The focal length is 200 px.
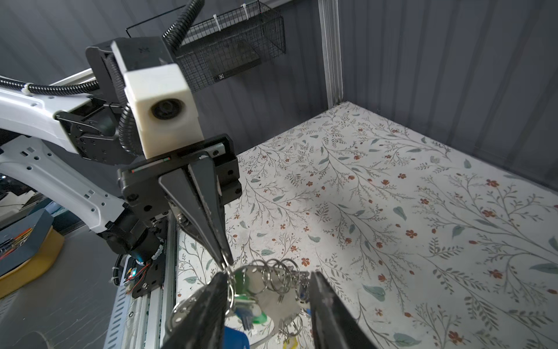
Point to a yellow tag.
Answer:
(290, 342)

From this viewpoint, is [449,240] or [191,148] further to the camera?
[449,240]

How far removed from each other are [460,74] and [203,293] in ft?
1.974

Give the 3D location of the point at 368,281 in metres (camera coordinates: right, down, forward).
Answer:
(0.168, 0.175, 0.329)

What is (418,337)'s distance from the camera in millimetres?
266

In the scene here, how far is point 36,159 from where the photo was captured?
335 mm

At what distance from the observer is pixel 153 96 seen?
10.8 centimetres

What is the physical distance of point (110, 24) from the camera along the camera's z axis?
0.500 m

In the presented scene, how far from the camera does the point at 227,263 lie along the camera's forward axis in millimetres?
138

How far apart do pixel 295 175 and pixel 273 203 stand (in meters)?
0.106

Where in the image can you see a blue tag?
(237, 338)

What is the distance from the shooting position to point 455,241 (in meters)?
0.332

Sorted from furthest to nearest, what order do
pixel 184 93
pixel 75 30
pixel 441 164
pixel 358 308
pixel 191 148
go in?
1. pixel 75 30
2. pixel 441 164
3. pixel 358 308
4. pixel 191 148
5. pixel 184 93

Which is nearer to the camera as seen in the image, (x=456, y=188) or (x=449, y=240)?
(x=449, y=240)

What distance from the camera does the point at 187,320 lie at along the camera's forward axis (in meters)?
0.064

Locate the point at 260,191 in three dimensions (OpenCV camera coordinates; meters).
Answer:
(-0.025, 0.057, 0.564)

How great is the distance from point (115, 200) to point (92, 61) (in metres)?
0.325

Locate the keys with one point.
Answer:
[243,279]

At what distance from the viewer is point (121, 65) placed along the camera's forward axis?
0.355 ft

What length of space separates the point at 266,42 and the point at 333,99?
0.379 meters
